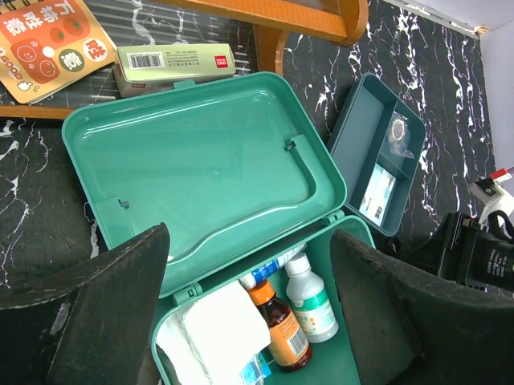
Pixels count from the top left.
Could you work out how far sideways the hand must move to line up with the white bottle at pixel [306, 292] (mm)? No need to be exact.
64 right
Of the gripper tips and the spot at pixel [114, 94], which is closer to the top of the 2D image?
the spot at pixel [114, 94]
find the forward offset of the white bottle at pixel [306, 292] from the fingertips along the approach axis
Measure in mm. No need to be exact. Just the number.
63
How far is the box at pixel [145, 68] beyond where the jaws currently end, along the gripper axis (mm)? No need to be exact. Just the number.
194
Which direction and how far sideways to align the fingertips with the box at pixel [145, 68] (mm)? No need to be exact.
97 left
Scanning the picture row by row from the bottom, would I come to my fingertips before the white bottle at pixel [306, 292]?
no
